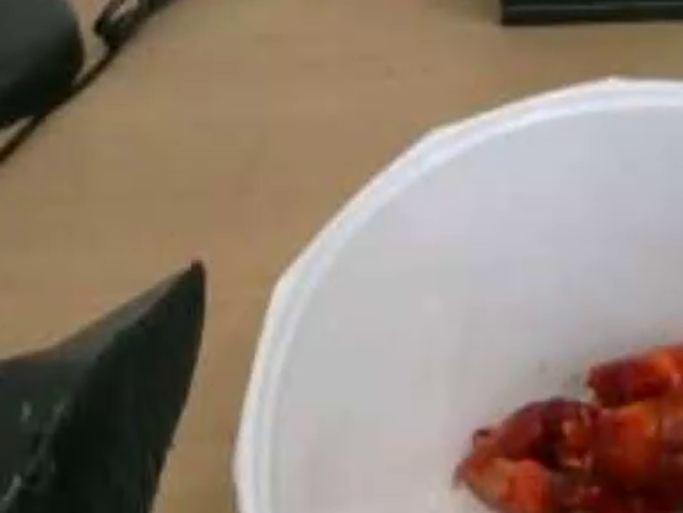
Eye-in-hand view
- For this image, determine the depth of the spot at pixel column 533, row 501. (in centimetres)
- About 28.0 cm.
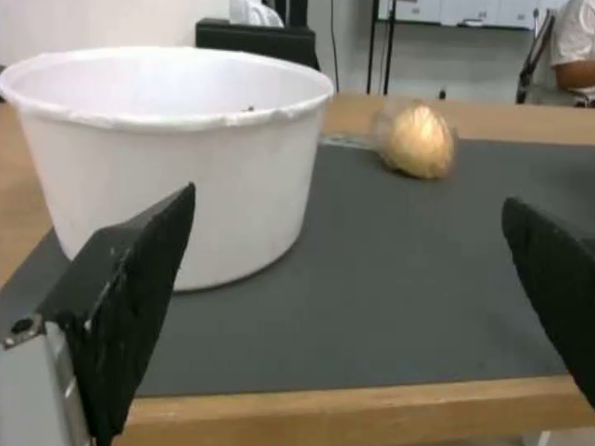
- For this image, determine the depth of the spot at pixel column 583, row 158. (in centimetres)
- About 57.4 cm.
